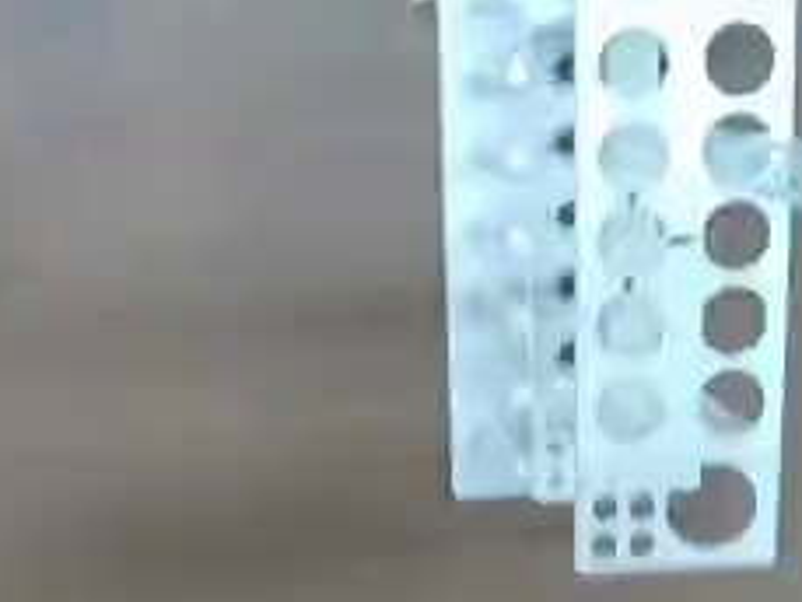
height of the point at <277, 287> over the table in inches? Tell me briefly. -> Relative to the table, the height of the point at <277, 287> is 0.0 inches.
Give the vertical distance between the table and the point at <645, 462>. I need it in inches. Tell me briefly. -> The point at <645, 462> is 3.8 inches above the table.
